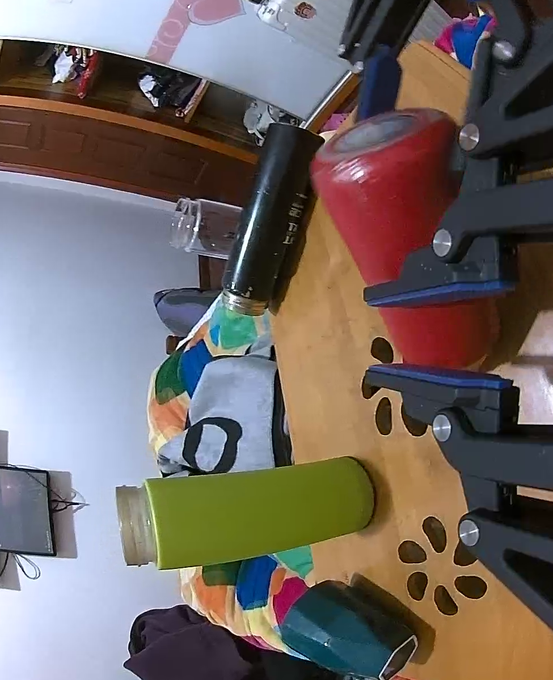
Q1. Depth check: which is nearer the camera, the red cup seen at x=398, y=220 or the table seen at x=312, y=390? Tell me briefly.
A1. The closer one is the red cup.

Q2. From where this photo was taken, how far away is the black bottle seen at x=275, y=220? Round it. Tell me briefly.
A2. The camera is 14in from the black bottle seen at x=275, y=220.

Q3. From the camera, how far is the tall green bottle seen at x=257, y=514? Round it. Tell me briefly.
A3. Roughly 8in.

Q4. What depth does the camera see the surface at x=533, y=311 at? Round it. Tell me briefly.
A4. It's roughly 6in from the lens.

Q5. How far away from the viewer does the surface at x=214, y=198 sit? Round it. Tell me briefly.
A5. About 99in.

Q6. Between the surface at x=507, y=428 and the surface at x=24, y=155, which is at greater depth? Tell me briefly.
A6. It would be the surface at x=24, y=155.

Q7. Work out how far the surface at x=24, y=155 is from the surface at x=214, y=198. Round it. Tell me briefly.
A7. My estimate is 60in.

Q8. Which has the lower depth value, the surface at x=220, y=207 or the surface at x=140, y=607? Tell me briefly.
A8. The surface at x=220, y=207, I think.

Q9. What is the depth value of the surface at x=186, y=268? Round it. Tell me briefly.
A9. Maybe 91in.

